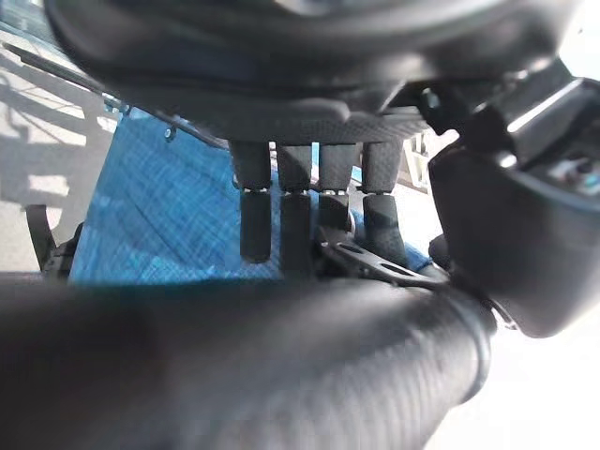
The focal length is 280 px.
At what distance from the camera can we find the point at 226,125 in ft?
0.231

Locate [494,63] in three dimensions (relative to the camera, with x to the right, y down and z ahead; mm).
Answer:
(31, -30, 49)

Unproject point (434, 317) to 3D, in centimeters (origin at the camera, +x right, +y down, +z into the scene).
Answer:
(3.3, 2.3, 8.0)

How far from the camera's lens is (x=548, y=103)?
5.2 cm

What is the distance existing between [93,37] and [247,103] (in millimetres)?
25

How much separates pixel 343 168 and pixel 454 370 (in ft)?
0.274

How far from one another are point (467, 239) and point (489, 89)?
0.035 metres

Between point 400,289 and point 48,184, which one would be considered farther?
point 48,184

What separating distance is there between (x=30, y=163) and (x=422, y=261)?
745 millimetres

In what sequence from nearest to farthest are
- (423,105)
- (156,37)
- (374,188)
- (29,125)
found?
(156,37), (423,105), (374,188), (29,125)

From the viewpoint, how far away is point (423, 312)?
7.9 centimetres

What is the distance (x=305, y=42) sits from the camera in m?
0.042

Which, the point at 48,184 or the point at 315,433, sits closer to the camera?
the point at 315,433

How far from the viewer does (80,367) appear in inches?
1.59

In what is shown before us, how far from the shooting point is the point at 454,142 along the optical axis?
66 mm

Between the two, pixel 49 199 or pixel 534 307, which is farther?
pixel 49 199

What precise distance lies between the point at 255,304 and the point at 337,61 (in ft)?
0.159

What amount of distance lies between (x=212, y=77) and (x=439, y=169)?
5.3cm

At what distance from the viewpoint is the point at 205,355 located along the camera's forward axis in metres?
0.048

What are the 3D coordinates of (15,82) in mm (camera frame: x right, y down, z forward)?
(-528, -268, 483)

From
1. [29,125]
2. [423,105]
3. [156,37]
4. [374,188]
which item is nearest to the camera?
[156,37]

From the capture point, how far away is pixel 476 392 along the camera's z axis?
3.42 inches

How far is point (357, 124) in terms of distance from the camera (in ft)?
0.231
